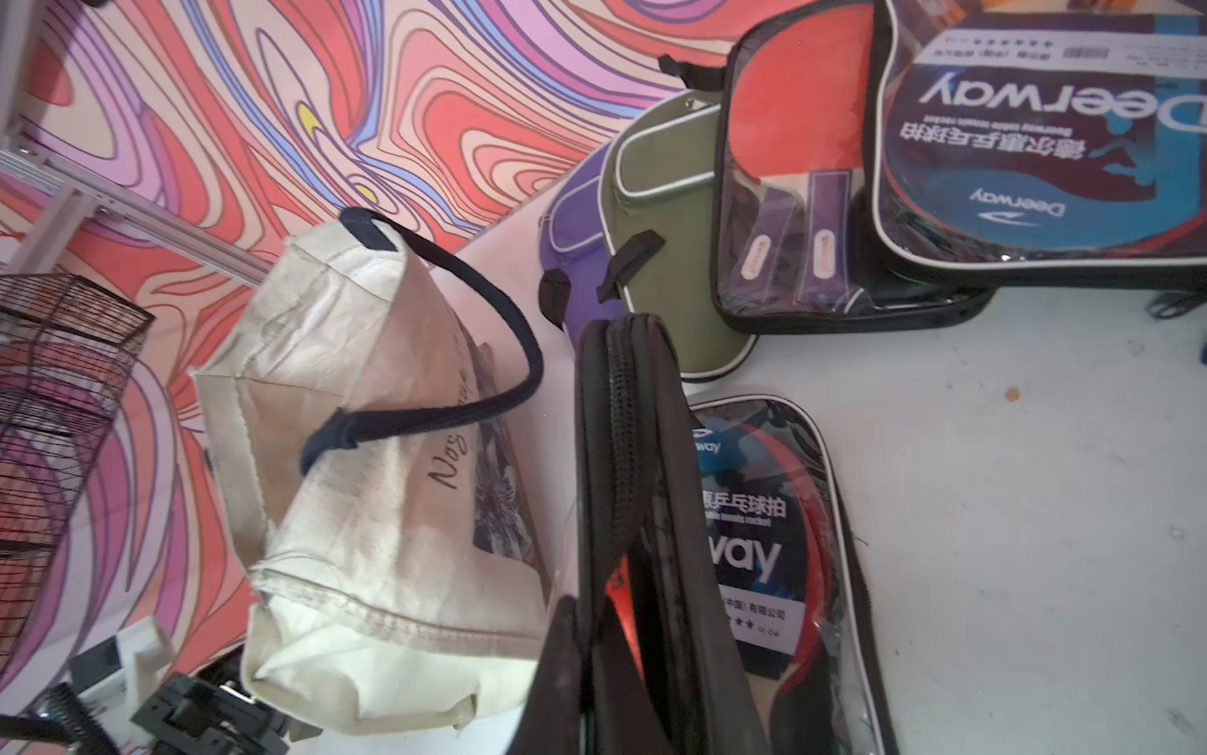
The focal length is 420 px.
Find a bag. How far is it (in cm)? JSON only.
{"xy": [387, 552], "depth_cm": 23.0}
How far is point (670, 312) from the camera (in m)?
0.353
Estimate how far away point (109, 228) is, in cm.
59.0
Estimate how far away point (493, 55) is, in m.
0.474
